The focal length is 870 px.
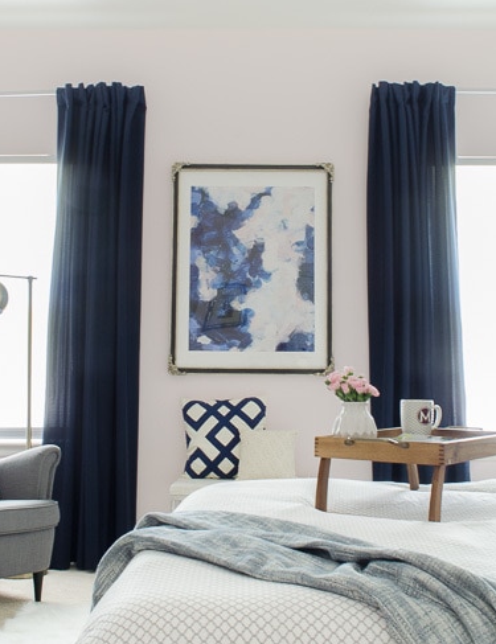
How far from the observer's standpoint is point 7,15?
4.98 metres

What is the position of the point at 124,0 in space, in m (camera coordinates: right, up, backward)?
(-0.69, 1.80, -4.81)

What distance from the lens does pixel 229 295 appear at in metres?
4.94

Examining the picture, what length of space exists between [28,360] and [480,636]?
150 inches

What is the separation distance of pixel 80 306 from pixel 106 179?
745 mm

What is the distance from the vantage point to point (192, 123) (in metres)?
5.06

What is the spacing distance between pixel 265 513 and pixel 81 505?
274cm

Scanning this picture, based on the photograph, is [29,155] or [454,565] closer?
[454,565]

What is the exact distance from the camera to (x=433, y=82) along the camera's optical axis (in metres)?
5.00

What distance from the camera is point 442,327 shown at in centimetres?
485

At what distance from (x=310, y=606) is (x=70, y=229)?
3.76 m

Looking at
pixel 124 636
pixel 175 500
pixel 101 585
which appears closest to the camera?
pixel 124 636

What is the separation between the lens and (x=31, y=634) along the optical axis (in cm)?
337

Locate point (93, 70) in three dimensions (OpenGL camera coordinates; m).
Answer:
(-0.92, 1.49, -5.13)

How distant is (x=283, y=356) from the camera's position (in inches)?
193

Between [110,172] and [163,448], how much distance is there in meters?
1.60

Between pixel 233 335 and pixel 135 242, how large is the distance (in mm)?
763

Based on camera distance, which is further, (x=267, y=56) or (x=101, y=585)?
(x=267, y=56)

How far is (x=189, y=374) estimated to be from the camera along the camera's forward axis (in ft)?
16.2

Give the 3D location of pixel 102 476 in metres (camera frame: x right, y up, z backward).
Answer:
(-0.80, -0.85, -4.79)

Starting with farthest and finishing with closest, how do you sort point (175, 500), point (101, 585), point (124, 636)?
1. point (175, 500)
2. point (101, 585)
3. point (124, 636)

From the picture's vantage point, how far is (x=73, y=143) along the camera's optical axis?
16.3 ft

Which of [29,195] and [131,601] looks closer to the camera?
[131,601]
